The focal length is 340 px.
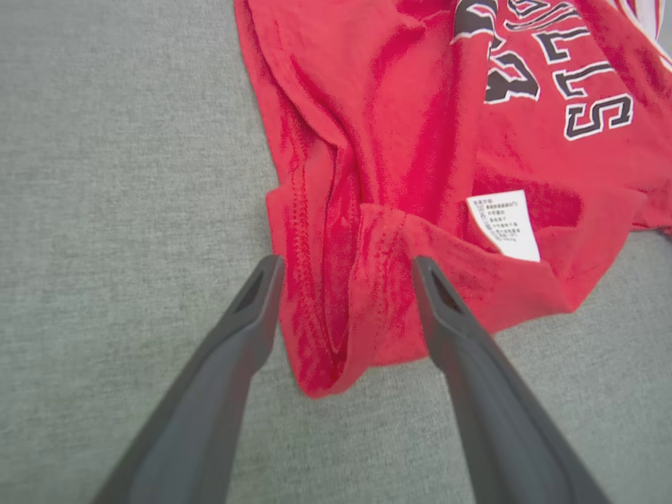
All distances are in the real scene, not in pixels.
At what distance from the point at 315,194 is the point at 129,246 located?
7.6cm

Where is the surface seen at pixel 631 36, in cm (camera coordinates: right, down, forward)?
(21.7, -15.9, 22.5)

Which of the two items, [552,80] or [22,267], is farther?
[552,80]

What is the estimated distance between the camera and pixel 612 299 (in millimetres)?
182

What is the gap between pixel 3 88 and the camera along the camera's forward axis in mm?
152

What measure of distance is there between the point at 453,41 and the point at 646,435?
23.4cm

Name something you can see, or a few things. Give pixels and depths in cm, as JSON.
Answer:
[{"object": "white care label", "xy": [505, 225], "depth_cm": 14.1}]

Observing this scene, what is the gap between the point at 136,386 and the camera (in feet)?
0.405

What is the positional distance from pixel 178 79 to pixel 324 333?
143 mm

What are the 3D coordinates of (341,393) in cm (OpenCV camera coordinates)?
(0.2, 5.6, 13.6)

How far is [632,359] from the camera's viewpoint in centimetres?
17.3

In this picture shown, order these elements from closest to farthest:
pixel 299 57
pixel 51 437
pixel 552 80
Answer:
1. pixel 51 437
2. pixel 299 57
3. pixel 552 80

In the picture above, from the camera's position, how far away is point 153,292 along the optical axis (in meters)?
0.134

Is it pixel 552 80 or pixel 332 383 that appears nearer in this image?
pixel 332 383

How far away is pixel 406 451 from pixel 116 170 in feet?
0.541

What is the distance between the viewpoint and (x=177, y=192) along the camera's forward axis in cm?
14.9

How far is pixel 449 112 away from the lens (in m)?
0.173

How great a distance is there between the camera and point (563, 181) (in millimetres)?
163
